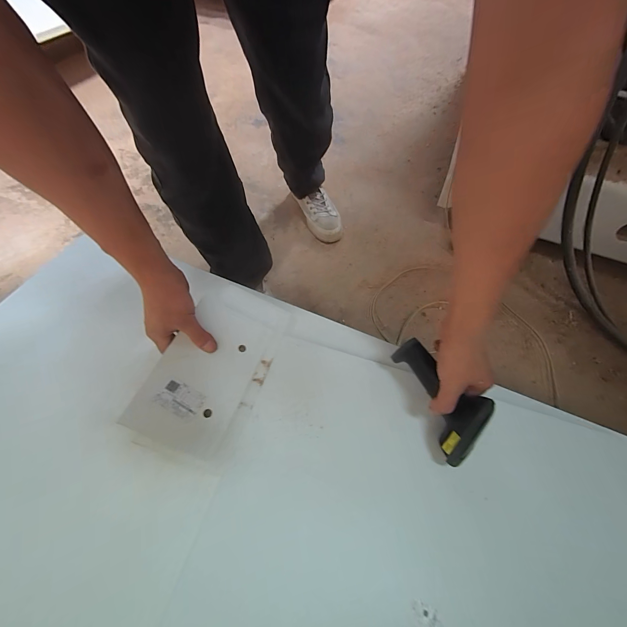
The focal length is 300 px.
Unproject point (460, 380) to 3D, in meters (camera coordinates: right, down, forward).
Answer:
(0.176, 0.080, 0.358)

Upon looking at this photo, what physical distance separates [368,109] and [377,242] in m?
0.898

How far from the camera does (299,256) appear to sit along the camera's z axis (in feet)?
2.887

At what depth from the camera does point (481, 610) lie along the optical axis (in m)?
0.423

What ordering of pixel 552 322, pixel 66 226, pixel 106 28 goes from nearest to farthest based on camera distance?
pixel 106 28 < pixel 552 322 < pixel 66 226

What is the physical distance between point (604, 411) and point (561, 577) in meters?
0.397

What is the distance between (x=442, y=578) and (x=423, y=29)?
2.714 meters

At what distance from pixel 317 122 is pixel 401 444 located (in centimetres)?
66.5

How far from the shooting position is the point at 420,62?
1753 mm

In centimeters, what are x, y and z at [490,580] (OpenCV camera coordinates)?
(25.6, 38.8, 43.5)

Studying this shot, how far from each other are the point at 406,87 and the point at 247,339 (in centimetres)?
171.7

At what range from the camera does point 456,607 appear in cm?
43.5

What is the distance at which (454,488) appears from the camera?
20.02 inches

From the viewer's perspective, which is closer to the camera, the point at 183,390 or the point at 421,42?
the point at 183,390

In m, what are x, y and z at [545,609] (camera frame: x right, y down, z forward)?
(0.303, 0.386, 0.391)

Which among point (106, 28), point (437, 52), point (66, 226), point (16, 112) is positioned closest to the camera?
point (16, 112)

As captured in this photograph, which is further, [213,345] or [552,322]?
[552,322]

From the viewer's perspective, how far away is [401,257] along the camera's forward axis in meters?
0.909

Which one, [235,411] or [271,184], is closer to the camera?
[235,411]

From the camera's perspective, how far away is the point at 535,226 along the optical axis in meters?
0.263

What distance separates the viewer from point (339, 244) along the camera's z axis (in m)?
0.922

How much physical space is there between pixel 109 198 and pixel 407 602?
692 mm

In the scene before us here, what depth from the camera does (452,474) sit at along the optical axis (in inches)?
20.38
